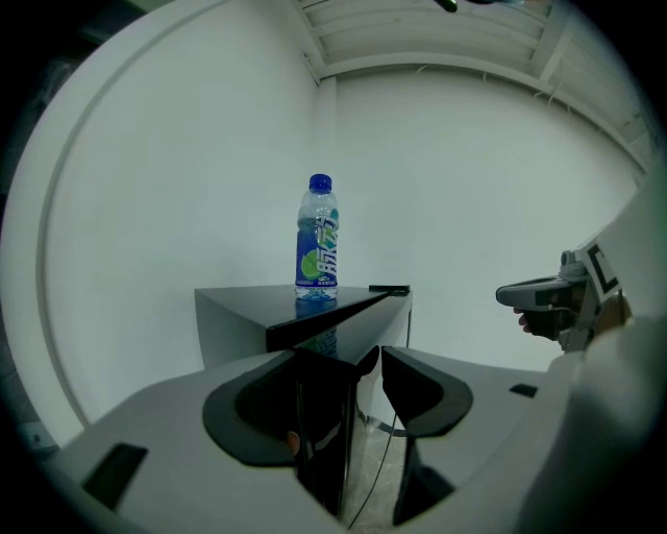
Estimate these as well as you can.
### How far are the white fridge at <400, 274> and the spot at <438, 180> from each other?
I can't find the white fridge in this picture.

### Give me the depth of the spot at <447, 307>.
About 656 mm

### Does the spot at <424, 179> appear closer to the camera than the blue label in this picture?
No

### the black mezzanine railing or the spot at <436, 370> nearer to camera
I can't answer that: there isn't a black mezzanine railing in the photo.

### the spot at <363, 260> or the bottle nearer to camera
The bottle

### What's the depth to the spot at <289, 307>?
About 162 mm

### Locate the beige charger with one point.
I'd need a view that shows the beige charger, and this one doesn't.

